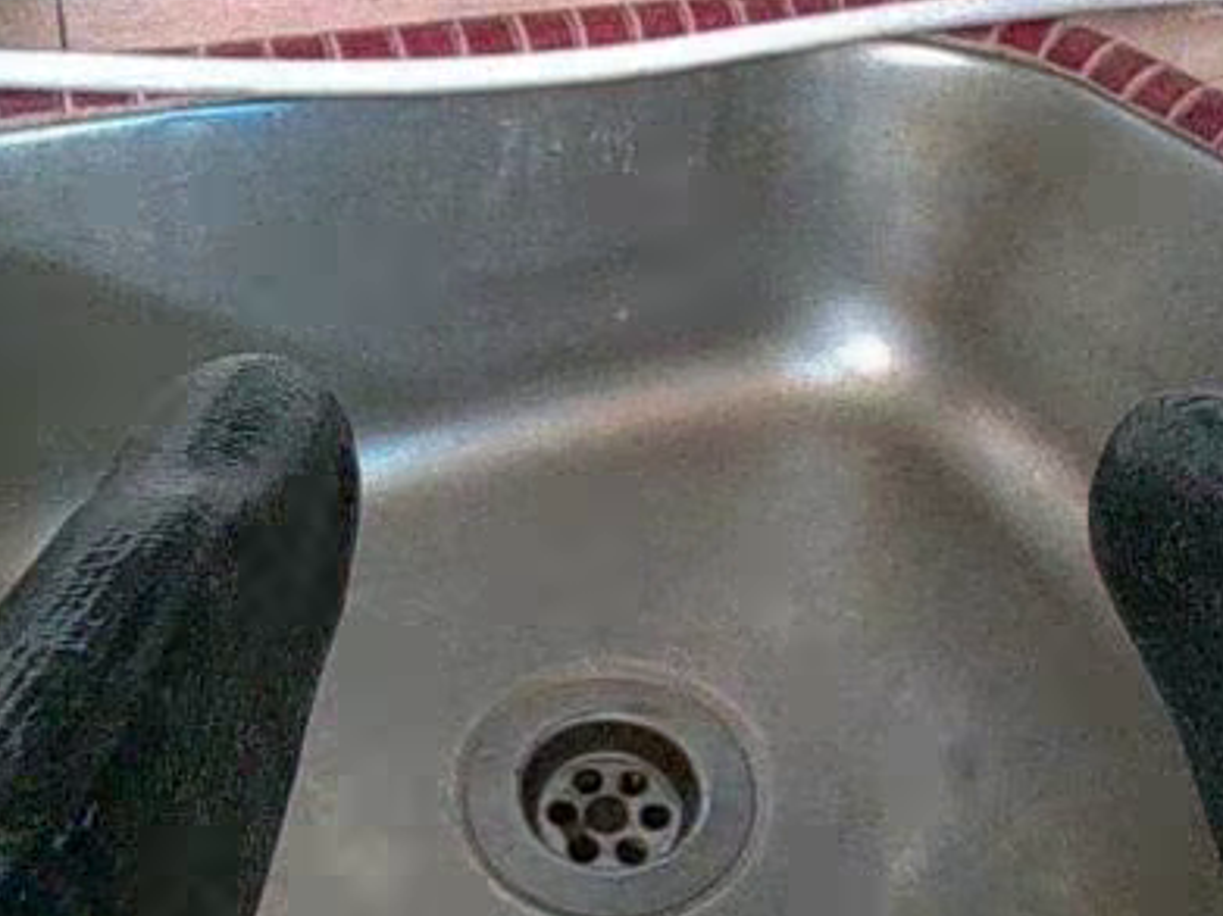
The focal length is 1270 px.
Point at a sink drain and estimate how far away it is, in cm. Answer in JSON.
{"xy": [608, 789], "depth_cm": 34.7}
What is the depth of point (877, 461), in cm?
45.3
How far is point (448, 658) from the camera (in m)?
0.38
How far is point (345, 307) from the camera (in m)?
0.39
